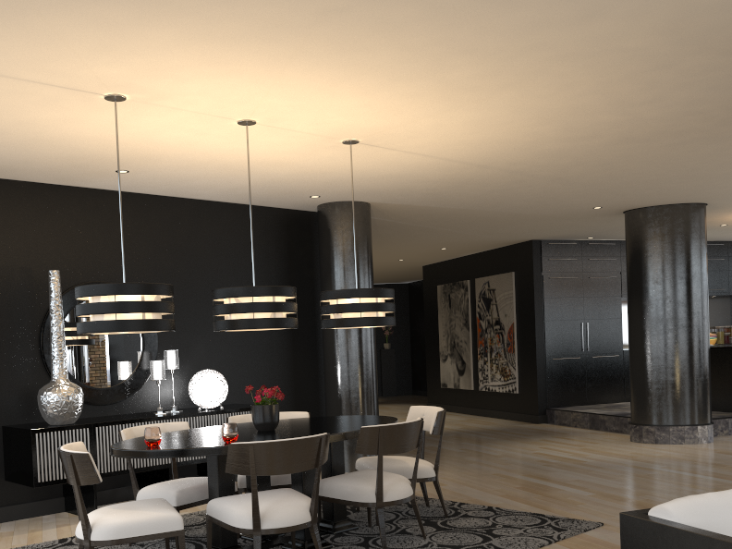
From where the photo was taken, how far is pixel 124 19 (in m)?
3.65

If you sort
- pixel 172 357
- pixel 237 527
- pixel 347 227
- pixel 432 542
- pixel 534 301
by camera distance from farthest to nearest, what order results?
1. pixel 534 301
2. pixel 347 227
3. pixel 172 357
4. pixel 432 542
5. pixel 237 527

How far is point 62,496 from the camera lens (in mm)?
6604

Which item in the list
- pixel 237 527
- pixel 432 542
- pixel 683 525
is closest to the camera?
pixel 683 525

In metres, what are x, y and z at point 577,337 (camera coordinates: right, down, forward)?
(3.19, 0.96, 12.37)

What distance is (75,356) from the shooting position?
681 cm

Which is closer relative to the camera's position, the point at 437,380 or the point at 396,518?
the point at 396,518

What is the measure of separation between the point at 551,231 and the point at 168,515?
8.25m

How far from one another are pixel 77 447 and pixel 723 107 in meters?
4.57

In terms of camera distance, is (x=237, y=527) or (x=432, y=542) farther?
(x=432, y=542)

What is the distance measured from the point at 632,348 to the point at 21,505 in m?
6.85

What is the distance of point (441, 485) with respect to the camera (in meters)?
7.16

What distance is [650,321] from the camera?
948 cm

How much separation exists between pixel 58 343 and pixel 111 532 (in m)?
2.56

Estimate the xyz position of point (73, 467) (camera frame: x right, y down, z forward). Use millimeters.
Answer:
(-1522, 998, 4133)

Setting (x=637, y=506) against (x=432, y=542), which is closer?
(x=432, y=542)

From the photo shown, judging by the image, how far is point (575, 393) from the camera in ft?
40.3

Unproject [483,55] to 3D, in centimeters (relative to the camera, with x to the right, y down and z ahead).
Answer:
(60, -110, 431)

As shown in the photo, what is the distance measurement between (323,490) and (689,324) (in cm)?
587

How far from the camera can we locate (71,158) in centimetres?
604

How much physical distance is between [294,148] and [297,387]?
3.18 meters

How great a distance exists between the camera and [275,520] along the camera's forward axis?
14.1 ft

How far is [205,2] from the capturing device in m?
3.51
